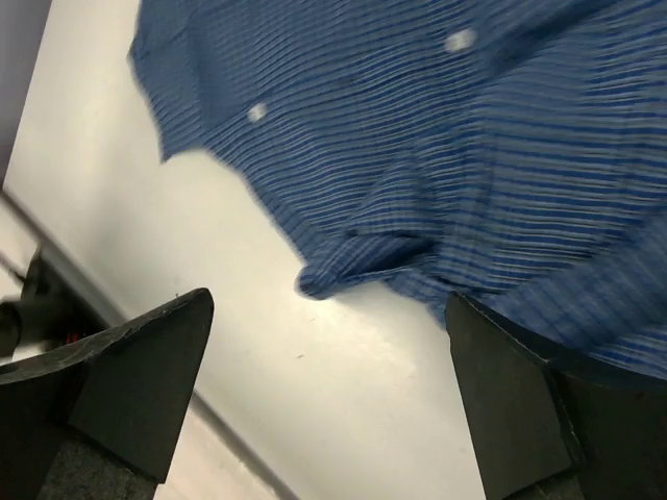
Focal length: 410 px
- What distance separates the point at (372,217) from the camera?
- About 27.6 centimeters.
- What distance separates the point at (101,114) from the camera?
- About 49.2 centimeters.
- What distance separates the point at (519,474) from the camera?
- About 8.7 centimeters.
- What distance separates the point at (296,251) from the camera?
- About 35.3 centimeters.
